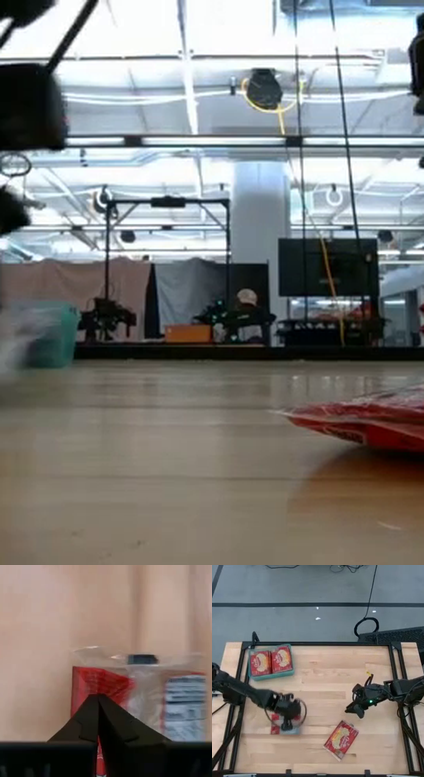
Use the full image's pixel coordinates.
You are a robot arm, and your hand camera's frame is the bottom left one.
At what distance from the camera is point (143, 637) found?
0.153 meters

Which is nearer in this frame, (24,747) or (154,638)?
(24,747)

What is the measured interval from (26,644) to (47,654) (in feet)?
0.056

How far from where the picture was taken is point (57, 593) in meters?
0.141

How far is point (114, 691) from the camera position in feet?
0.417

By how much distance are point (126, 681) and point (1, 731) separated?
0.094 m

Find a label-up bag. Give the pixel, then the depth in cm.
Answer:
(166,703), 14.2 cm

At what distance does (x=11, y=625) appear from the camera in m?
0.132

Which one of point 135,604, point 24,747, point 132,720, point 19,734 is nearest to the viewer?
point 24,747

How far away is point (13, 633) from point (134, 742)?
116mm

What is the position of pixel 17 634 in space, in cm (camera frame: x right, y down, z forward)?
(-6.5, -2.7, 13.2)

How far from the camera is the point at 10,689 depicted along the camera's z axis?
0.420 feet

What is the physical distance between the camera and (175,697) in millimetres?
144

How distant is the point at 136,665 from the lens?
0.469 feet

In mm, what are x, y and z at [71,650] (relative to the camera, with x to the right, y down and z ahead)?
(-26, -15, 140)

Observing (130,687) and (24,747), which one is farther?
(130,687)

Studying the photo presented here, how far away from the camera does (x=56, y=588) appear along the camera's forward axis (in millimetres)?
141

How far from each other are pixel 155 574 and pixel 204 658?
0.077 meters
